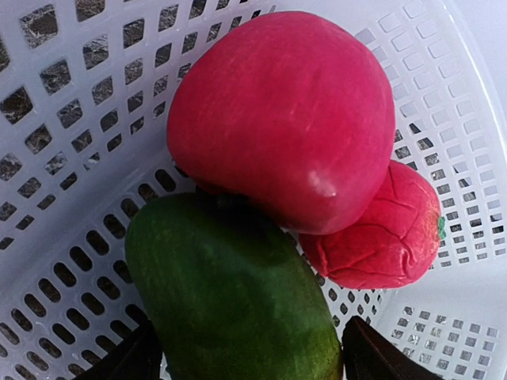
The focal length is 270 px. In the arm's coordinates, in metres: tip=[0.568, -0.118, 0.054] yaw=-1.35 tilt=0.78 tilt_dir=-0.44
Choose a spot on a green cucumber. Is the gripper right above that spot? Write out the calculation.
Green cucumber: at (238, 312)
Where the gripper would land: (253, 335)
Gap right in the image ≈ -0.020 m
Gap up in the image ≈ 0.018 m
Image right, in the arm's axes = (cos(yaw), sin(yaw)) = (cos(-1.35), sin(-1.35)) = (0.219, -0.976)
Image up, in the arm's axes = (-sin(yaw), cos(yaw)) = (0.976, 0.219)
Move = gap right × image right + gap up × image up = -0.020 × (0.219, -0.976) + 0.018 × (0.976, 0.219) = (0.013, 0.023) m
New position = tip + move = (0.568, -0.118) + (0.013, 0.023) = (0.581, -0.095) m
Length of the move = √(0.013² + 0.023²) = 0.026 m
Lined up (within 0.02 m)? 0.026 ≥ 0.02, so no
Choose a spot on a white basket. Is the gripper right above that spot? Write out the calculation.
White basket: at (85, 158)
Where the gripper would land: (253, 335)
Gap right in the image ≈ -0.060 m
Gap up in the image ≈ 0.061 m
Image right, in the arm's axes = (cos(yaw), sin(yaw)) = (cos(-1.35), sin(-1.35)) = (0.219, -0.976)
Image up, in the arm's axes = (-sin(yaw), cos(yaw)) = (0.976, 0.219)
Move = gap right × image right + gap up × image up = -0.060 × (0.219, -0.976) + 0.061 × (0.976, 0.219) = (0.046, 0.072) m
New position = tip + move = (0.568, -0.118) + (0.046, 0.072) = (0.614, -0.046) m
Length of the move = √(0.046² + 0.072²) = 0.085 m
Lined up (within 0.02 m)? 0.085 ≥ 0.02, so no
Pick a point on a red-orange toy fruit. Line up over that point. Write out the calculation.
Red-orange toy fruit: at (386, 251)
Where the gripper would land: (253, 335)
Gap right in the image ≈ 0.041 m
Gap up in the image ≈ 0.030 m
Image right, in the arm's axes = (cos(yaw), sin(yaw)) = (cos(-1.35), sin(-1.35)) = (0.219, -0.976)
Image up, in the arm's axes = (-sin(yaw), cos(yaw)) = (0.976, 0.219)
Move = gap right × image right + gap up × image up = 0.041 × (0.219, -0.976) + 0.030 × (0.976, 0.219) = (0.038, -0.033) m
New position = tip + move = (0.568, -0.118) + (0.038, -0.033) = (0.606, -0.151) m
Length of the move = √(0.038² + (-0.033)²) = 0.050 m
Already lined up (within 0.02 m)? 0.050 ≥ 0.02, so no
